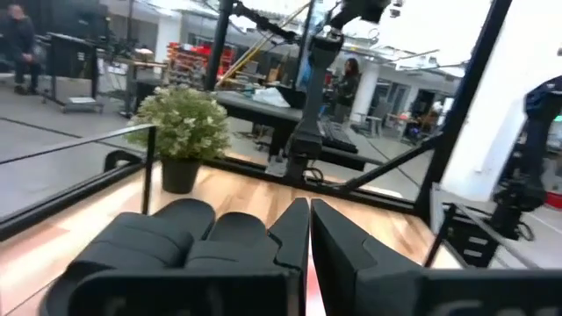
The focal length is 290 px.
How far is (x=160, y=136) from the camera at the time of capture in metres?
0.522

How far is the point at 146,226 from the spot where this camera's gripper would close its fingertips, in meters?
0.248

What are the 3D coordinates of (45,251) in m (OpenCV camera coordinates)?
(-0.316, 0.120, 0.373)

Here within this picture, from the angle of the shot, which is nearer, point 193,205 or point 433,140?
point 193,205

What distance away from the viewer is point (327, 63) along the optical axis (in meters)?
0.724

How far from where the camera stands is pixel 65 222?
1.431 feet

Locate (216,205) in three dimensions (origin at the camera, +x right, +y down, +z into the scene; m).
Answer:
(-0.141, 0.095, 0.597)

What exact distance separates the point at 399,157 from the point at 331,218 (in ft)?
2.498

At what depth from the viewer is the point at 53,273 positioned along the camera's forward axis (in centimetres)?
34.4

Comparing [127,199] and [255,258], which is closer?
[255,258]

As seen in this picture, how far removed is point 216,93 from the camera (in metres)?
1.121

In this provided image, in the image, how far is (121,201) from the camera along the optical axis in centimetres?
52.8

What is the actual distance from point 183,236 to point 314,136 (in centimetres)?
49.6

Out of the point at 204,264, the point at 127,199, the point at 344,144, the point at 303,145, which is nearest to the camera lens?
the point at 204,264

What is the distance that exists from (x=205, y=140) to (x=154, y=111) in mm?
110

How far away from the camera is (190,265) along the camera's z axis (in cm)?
26.2

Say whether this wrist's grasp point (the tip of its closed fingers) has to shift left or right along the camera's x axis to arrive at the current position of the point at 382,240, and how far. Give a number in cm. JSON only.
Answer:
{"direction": "right", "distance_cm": 20.5}

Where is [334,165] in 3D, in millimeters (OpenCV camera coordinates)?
(185, 18, 1044)

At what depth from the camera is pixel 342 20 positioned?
62.7cm

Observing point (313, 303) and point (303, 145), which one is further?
point (303, 145)

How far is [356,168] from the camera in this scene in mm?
1045

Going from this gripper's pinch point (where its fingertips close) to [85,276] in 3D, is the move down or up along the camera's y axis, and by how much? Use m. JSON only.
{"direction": "down", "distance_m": 0.082}

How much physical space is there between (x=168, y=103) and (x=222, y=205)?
23.3 cm

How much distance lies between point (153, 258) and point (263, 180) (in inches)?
20.87

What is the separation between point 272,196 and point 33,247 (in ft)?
1.491

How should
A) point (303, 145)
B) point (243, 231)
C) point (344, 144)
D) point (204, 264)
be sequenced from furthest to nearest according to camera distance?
point (344, 144) > point (303, 145) > point (243, 231) > point (204, 264)

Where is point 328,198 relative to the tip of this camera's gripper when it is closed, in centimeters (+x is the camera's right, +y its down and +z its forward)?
(11.3, 8.4, 66.3)
